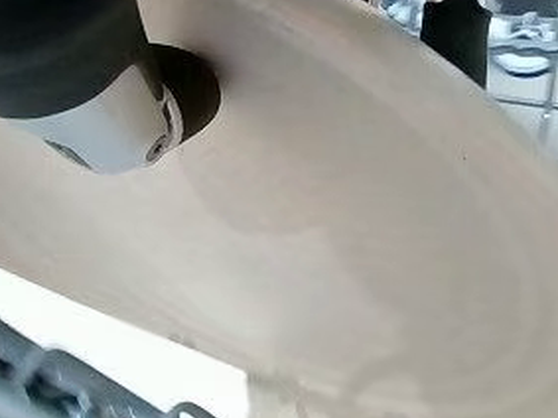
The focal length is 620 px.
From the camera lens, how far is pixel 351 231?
0.140 m

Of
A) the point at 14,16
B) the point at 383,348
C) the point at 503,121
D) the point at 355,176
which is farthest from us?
the point at 383,348

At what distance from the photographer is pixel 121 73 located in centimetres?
8.3

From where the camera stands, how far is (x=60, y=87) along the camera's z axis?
7.6cm

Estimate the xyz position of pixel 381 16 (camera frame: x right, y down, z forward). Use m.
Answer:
(0.014, -0.027, 0.086)

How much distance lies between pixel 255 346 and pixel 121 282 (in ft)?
0.166

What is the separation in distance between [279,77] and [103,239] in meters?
0.106

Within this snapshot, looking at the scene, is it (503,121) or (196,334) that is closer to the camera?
(503,121)

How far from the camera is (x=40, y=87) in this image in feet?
0.244

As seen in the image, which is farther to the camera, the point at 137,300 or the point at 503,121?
the point at 137,300

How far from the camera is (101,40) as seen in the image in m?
0.072

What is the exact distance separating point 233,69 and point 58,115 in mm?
43

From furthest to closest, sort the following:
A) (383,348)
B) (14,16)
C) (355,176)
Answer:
(383,348)
(355,176)
(14,16)

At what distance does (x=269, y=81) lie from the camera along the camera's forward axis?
4.55 inches

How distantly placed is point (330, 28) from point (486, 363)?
0.094m

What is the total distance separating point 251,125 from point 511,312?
0.064m

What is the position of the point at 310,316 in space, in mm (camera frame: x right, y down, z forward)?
(9, 30, 179)

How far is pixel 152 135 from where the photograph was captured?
10.3 cm

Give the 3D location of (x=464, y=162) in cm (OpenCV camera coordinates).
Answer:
(2.8, -0.7, 9.3)

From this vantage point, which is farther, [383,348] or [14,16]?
[383,348]

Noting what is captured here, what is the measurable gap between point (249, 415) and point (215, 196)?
0.403ft

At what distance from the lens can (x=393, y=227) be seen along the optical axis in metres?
0.131

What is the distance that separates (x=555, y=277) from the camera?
0.109m
